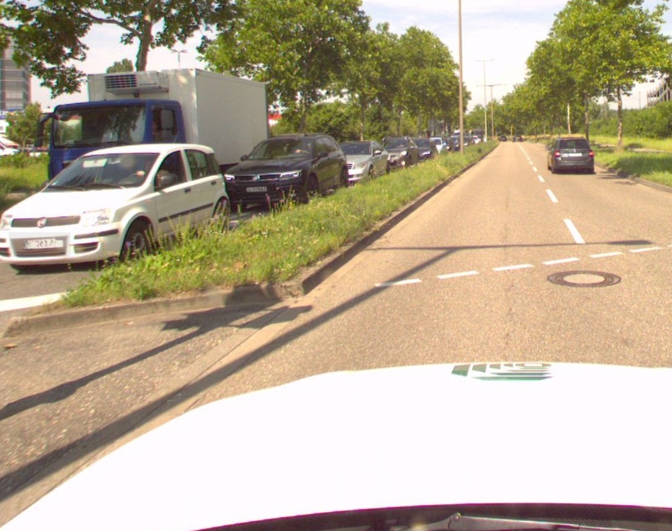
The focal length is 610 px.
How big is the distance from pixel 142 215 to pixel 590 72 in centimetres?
3290

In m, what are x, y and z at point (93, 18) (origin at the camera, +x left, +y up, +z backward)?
(7.49, 7.76, -20.73)

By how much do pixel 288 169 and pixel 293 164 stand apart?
20 centimetres

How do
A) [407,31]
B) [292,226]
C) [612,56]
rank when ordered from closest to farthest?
1. [292,226]
2. [612,56]
3. [407,31]

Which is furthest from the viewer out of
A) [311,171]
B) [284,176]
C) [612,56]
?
[612,56]

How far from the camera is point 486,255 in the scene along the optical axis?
7.33 m

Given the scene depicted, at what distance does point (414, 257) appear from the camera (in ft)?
24.6

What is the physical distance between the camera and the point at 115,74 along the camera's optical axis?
15.4m

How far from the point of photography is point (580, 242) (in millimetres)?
7910

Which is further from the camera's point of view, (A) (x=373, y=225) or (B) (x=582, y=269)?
(A) (x=373, y=225)

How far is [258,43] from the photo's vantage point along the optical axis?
30.9m

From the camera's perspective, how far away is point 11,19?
21.3m

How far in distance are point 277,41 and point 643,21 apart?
20579 millimetres

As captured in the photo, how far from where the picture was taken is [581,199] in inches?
512

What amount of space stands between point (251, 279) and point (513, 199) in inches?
338

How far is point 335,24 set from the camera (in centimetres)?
3145

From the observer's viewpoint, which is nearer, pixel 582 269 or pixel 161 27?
pixel 582 269

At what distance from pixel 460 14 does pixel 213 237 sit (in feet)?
103

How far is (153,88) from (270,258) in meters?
10.4

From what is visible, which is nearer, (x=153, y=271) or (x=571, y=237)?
(x=153, y=271)

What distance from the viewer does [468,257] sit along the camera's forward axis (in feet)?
24.1

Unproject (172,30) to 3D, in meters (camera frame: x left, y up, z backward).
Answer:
(5.28, 7.64, -21.04)

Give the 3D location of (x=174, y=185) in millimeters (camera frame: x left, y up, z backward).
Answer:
(2168, 1154, -9450)
